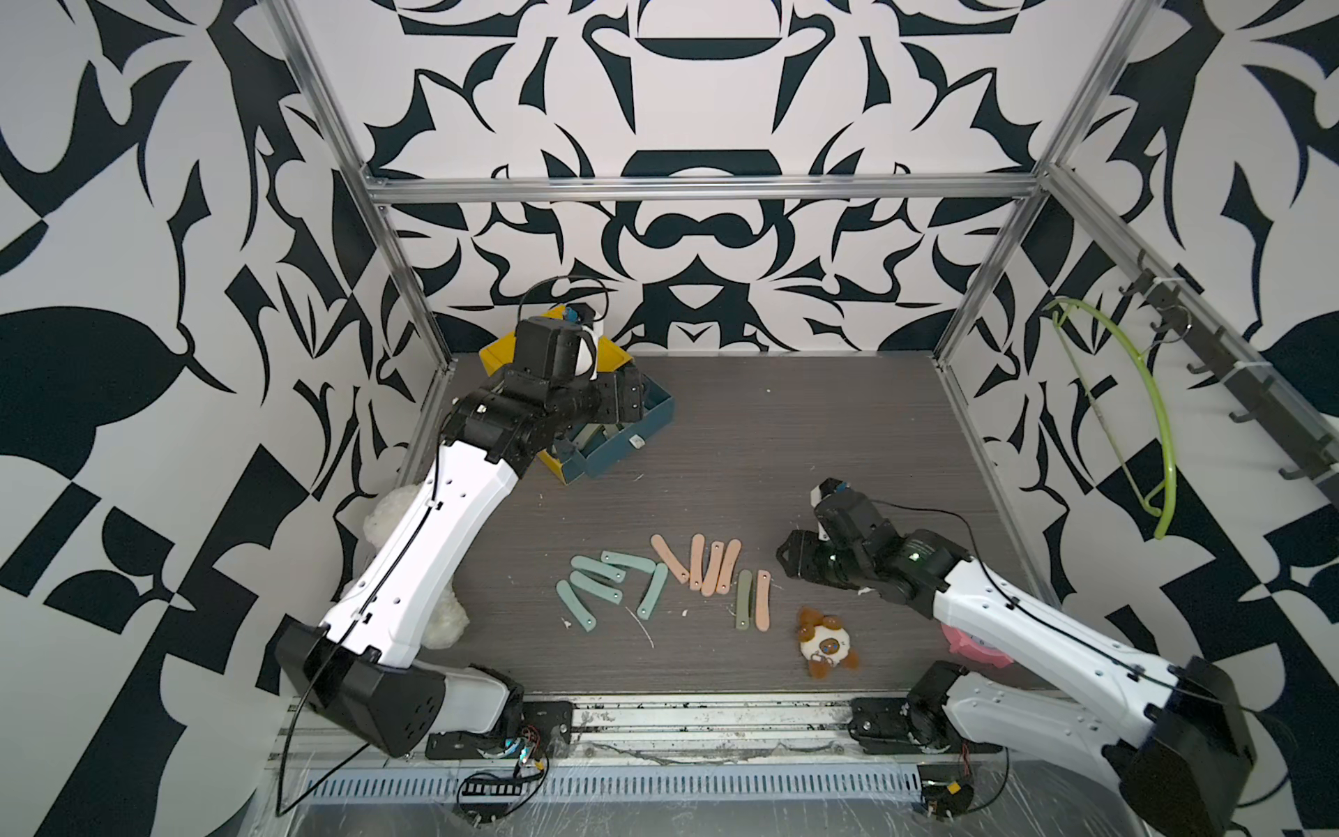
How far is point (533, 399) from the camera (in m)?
0.531
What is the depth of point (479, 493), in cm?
45.4
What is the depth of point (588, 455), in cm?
79.7
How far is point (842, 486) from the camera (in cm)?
74.8
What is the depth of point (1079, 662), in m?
0.456
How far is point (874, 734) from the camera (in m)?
0.747
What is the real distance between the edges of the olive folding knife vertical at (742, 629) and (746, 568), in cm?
9.5
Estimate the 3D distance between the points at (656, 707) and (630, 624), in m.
0.126
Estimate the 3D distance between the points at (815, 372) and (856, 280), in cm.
21.9
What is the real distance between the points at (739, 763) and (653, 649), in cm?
19.5
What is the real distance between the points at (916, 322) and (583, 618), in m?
0.948
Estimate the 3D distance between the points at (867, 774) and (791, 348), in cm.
84.8
